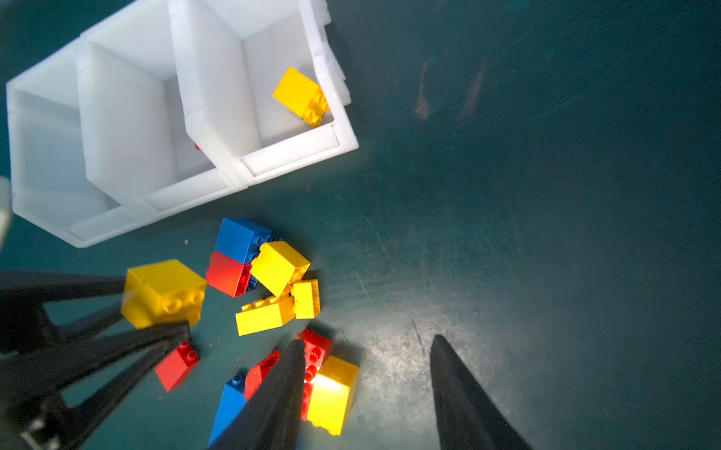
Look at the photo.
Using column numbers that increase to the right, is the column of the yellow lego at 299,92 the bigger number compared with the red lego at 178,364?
Yes.
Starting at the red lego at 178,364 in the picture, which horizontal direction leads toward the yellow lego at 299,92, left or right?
Right.
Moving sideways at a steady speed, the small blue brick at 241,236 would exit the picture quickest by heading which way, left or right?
Left.
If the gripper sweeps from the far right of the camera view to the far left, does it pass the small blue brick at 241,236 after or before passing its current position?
After.
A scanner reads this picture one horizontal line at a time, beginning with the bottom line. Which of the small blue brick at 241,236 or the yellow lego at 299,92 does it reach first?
The small blue brick.
